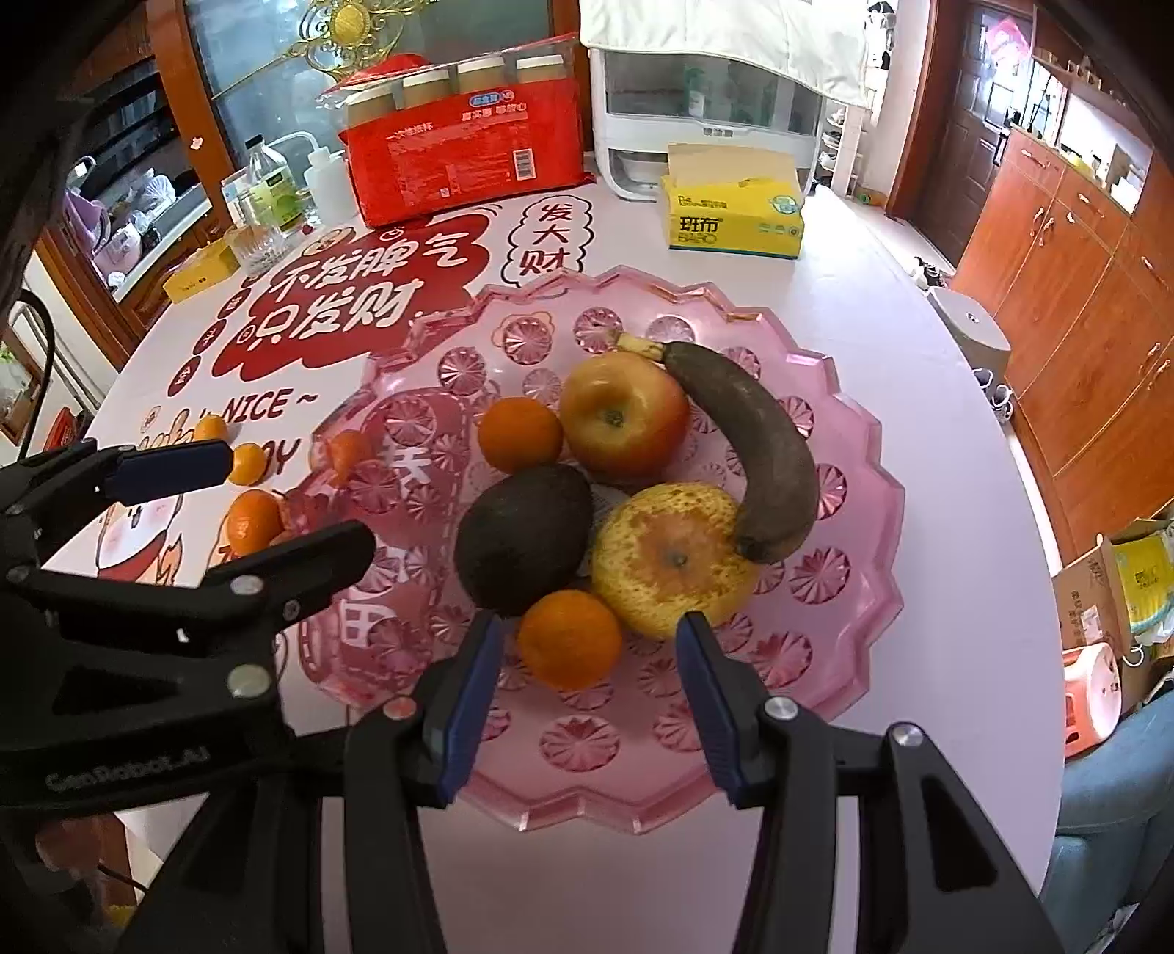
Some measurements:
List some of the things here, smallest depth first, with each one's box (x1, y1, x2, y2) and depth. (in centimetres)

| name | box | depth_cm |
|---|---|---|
| brown banana | [616, 332, 819, 564] | 14.9 |
| orange tangerine | [517, 590, 622, 691] | 15.8 |
| dark avocado | [453, 465, 593, 616] | 17.9 |
| red apple | [559, 352, 690, 482] | 20.2 |
| pink glass fruit plate | [289, 268, 904, 832] | 21.9 |
| orange tangerine | [229, 443, 268, 486] | 25.1 |
| cardboard box | [662, 145, 804, 259] | 32.7 |
| white plastic bottle | [305, 147, 359, 227] | 42.1 |

